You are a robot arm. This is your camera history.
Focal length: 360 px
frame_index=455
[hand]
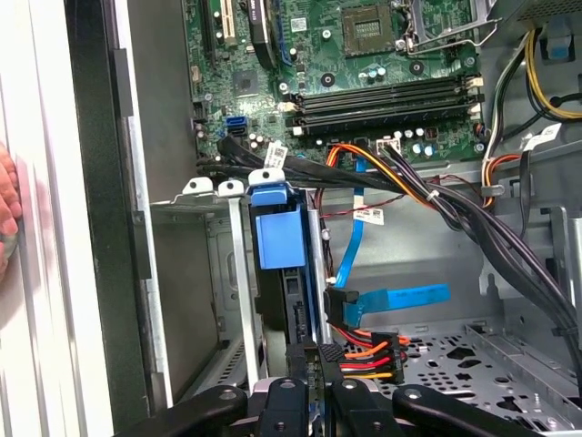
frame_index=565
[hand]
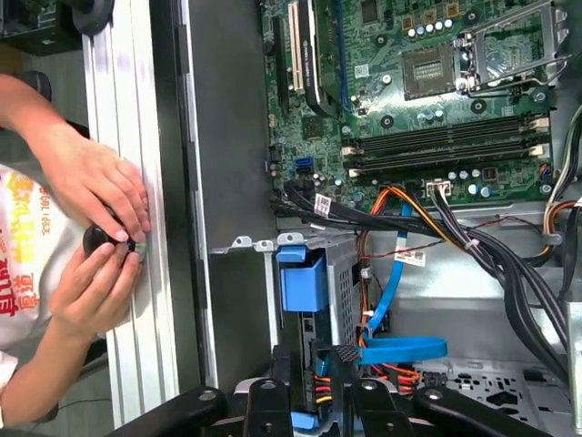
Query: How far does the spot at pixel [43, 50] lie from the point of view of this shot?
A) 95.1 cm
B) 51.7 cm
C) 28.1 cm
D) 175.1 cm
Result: D)
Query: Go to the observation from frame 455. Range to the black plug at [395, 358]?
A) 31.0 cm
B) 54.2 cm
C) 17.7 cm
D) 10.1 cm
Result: C)
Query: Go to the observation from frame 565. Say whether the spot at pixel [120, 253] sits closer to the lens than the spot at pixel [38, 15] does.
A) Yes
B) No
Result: A)
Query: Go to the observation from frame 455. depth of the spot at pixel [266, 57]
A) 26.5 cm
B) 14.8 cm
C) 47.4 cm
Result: A)
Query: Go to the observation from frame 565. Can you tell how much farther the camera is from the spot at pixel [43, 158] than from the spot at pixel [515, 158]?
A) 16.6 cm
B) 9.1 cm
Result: A)
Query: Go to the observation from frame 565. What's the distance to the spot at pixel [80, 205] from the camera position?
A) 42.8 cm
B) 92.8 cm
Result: A)
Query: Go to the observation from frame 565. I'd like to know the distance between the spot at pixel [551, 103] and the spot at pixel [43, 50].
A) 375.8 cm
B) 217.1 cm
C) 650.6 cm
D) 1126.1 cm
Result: B)
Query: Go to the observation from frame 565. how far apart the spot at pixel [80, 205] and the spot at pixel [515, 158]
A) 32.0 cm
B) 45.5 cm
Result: B)
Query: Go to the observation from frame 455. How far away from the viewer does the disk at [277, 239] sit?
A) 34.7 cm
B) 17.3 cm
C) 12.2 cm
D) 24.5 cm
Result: B)
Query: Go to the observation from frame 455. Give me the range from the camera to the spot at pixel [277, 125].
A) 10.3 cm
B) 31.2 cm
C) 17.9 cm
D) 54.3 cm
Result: B)
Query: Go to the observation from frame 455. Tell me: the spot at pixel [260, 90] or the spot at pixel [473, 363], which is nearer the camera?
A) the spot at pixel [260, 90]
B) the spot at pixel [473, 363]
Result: B)
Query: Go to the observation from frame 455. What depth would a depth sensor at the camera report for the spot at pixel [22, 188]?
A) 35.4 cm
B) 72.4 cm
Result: A)
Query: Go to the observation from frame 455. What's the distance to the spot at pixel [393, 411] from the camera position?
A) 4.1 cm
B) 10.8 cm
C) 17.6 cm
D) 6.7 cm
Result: B)
